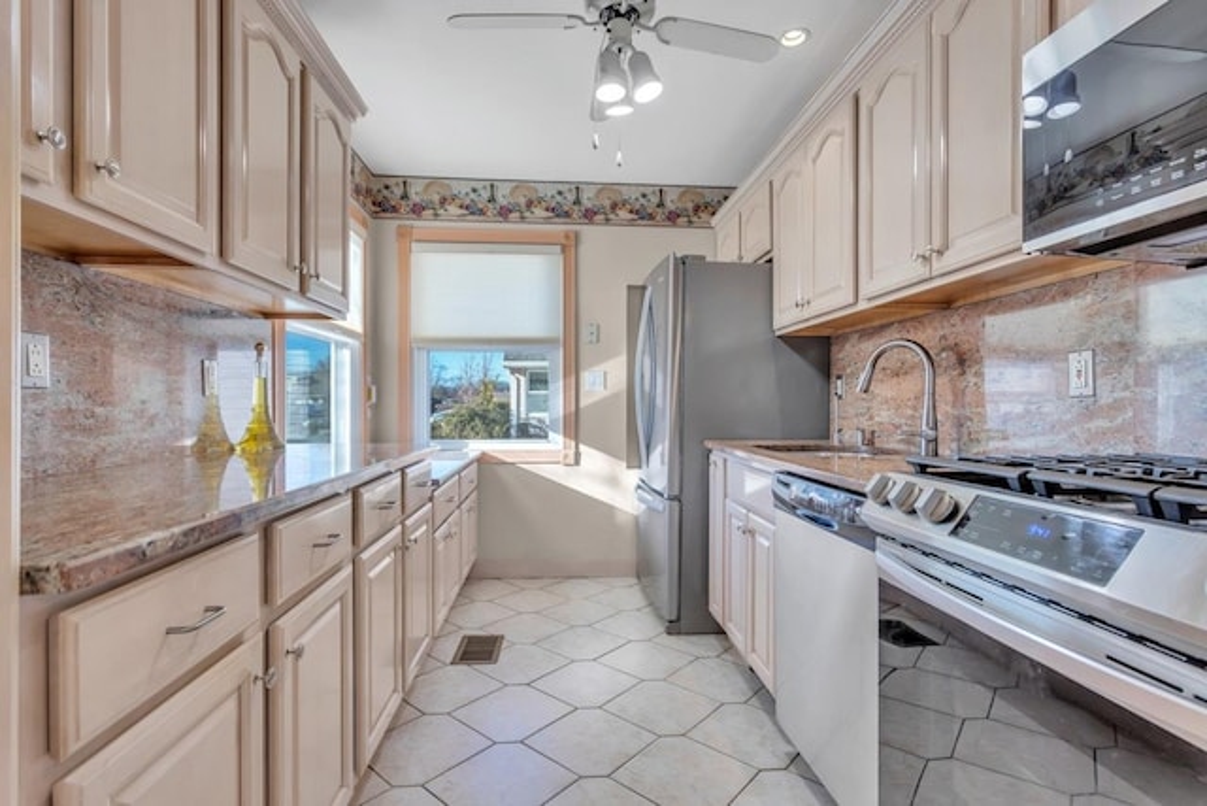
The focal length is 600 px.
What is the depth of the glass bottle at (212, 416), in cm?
178.1
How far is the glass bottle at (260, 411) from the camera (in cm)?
193.1
